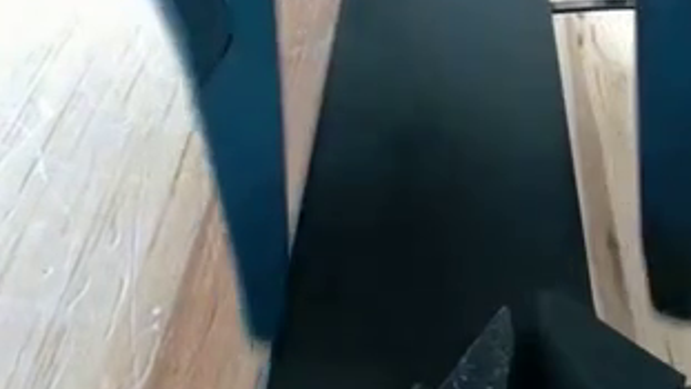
The estimated depth of point (594,365) from the camera is 7.5 cm.
From the viewpoint of this photo, point (558,387) is 8.2 cm away.
The depth of point (638,367) is 7.4 cm.
